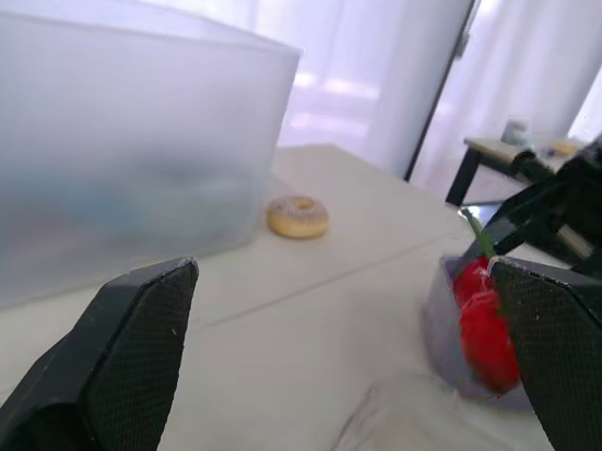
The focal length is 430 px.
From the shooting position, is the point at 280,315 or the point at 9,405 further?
the point at 280,315

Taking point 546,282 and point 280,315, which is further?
point 280,315

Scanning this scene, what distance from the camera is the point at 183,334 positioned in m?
0.085

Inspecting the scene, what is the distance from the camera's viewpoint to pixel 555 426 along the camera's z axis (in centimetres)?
7.5

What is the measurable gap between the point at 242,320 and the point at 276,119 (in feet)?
0.683

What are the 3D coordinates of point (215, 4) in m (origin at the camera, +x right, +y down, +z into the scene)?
(-0.152, -0.394, 0.778)

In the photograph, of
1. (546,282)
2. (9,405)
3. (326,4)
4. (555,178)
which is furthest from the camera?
(326,4)

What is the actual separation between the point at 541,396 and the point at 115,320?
77mm

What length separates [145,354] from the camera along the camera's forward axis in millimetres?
70

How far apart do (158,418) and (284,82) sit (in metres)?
0.403

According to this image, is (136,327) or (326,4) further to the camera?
(326,4)

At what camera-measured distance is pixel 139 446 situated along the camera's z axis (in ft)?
0.220

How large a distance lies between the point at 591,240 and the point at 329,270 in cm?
35.4

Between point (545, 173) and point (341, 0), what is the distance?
90.4 centimetres

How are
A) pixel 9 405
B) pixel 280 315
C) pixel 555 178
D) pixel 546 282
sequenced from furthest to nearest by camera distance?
pixel 280 315, pixel 555 178, pixel 546 282, pixel 9 405

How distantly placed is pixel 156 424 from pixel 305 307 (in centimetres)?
37.1

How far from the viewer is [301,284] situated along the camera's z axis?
1.553 feet

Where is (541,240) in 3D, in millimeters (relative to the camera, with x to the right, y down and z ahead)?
(105, 7, 187)

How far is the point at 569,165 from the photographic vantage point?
17.7 centimetres

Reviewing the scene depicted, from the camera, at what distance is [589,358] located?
66mm

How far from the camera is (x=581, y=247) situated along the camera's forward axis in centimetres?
17.7

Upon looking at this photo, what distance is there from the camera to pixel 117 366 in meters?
0.062

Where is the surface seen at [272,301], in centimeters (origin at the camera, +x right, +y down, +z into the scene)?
(-2.9, 7.8, 43.6)
